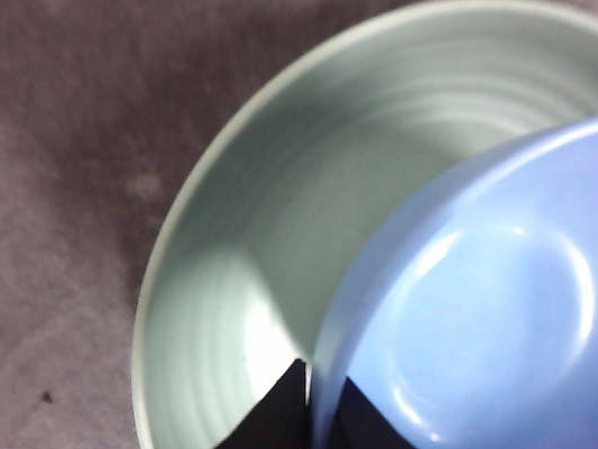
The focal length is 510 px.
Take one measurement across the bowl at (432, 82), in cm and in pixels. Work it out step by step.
True size: about 14.8 cm
Opposite edges: (132, 351), (573, 9)
Apparent size = sqrt((573 - 132)^2 + (351 - 9)^2) = 558 px
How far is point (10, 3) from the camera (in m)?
0.13
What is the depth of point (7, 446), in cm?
15.1
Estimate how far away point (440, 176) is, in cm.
11.5
